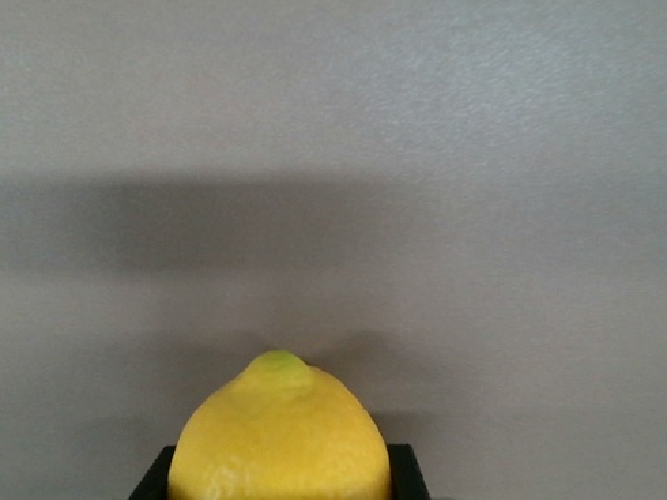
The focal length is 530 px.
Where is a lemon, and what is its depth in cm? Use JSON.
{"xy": [281, 477], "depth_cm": 12.3}
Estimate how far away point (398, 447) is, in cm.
15.2
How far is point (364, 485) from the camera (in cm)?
12.7
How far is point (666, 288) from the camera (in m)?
0.16
